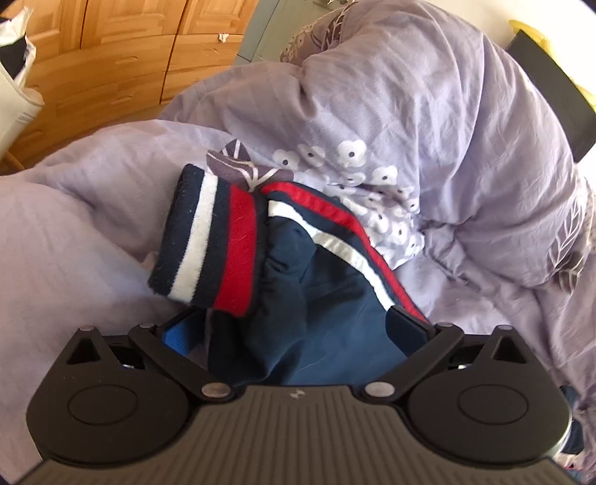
[request] If you stretched a string from the surface at x=478, y=312 straight to the surface at x=364, y=29, how long would it be?
[reply] Estimated: 332 millimeters.
[request] Which object, the surface at x=304, y=118 or the surface at x=456, y=150, has more distance to the camera?
[reply] Looks like the surface at x=456, y=150.
[request] Now find how far the surface at x=517, y=315 is from the surface at x=456, y=150.
[reply] About 260 millimeters, straight-line.
